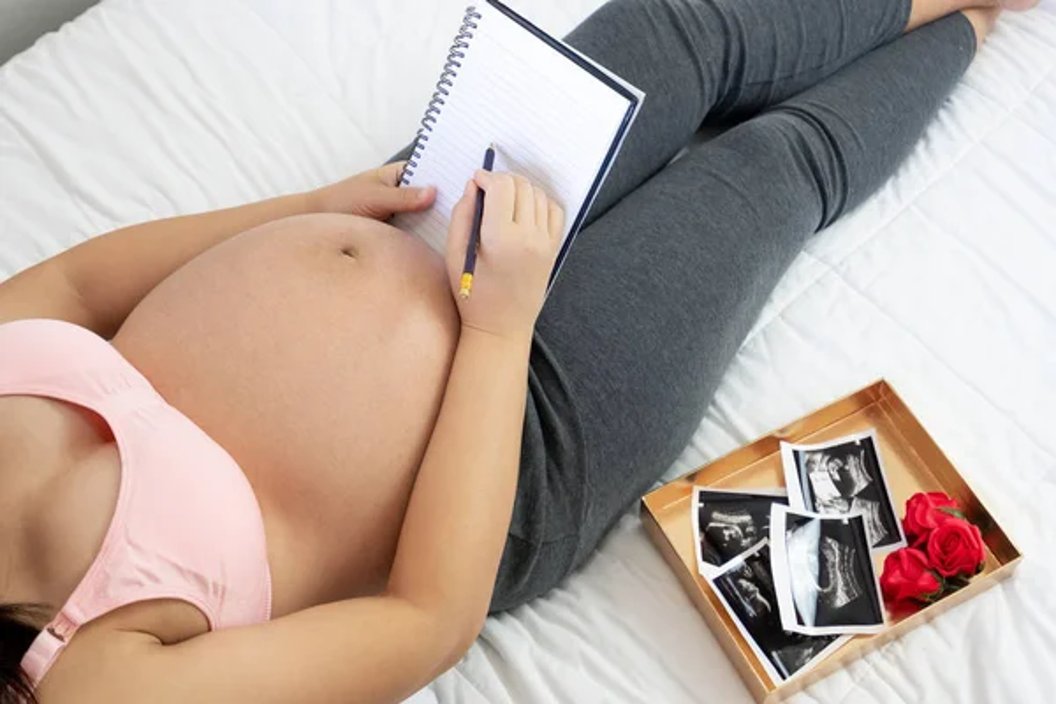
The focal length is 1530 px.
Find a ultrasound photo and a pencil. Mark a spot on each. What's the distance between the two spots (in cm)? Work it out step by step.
Ultrasound photo: at (766, 618), depth ≈ 130.0 cm
Pencil: at (476, 233), depth ≈ 122.5 cm
Gap across the image ≈ 40.5 cm
Depth gap = 130.0 - 122.5 = 7.5 cm
Straight-line distance = sqrt(gap across the image^2 + depth gap^2) = sqrt(40.5^2 + 7.5^2) = 41.2 cm
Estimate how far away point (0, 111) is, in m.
1.608
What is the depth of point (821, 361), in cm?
146.5
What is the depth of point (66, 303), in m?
1.268
